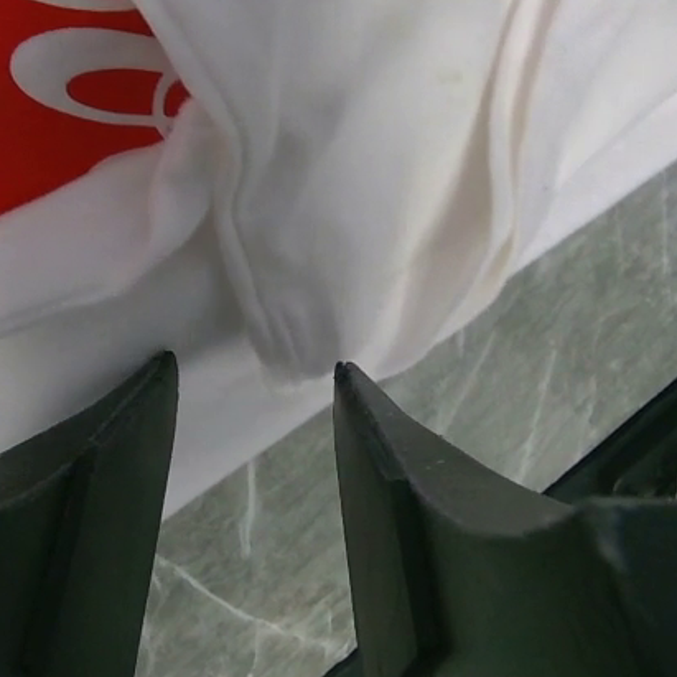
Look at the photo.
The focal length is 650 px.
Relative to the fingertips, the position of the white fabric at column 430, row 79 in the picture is higher.
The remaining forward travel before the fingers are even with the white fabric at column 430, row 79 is 4.5 cm.
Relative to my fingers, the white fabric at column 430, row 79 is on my right.
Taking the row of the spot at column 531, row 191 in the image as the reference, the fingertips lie below it.
